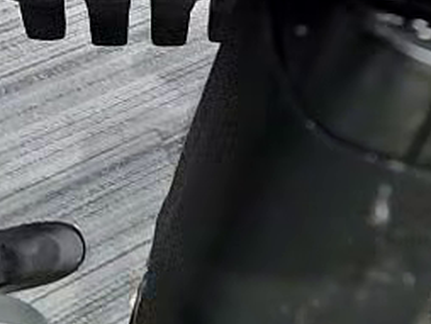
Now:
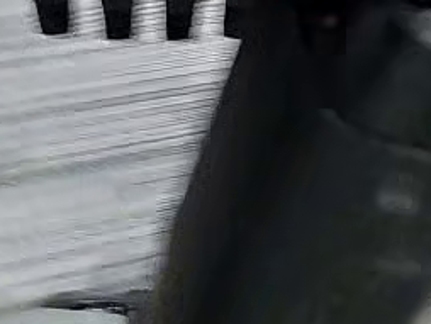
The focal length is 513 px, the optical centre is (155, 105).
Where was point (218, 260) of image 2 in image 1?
on the gripper
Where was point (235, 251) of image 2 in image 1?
on the gripper
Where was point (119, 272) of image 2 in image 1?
out of view
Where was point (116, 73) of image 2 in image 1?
out of view
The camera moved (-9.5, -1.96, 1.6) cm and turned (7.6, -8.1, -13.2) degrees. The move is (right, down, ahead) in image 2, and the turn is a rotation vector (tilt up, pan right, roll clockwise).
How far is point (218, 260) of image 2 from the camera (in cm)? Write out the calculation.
Match in image 1: it moves with the camera, so can't triangulate
Depth by eye ≈ 6.2 cm
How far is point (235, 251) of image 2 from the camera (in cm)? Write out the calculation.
Match in image 1: it moves with the camera, so can't triangulate
Depth by eye ≈ 6.0 cm
